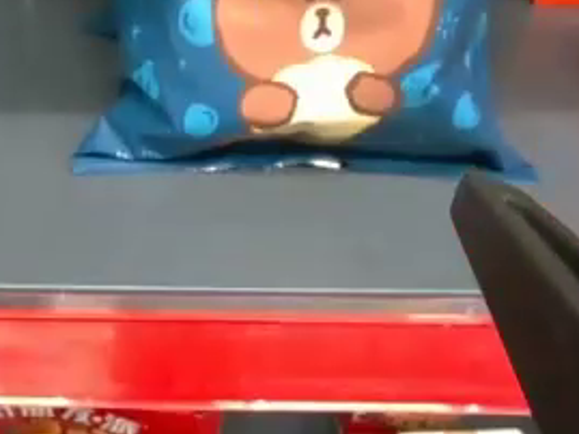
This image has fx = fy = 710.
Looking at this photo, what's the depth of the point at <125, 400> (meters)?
0.268m
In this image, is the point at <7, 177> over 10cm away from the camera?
Yes
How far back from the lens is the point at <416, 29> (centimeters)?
27.7cm
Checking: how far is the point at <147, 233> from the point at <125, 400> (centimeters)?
6.7cm
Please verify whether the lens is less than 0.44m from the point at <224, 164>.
Yes
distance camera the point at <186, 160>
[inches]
12.3in
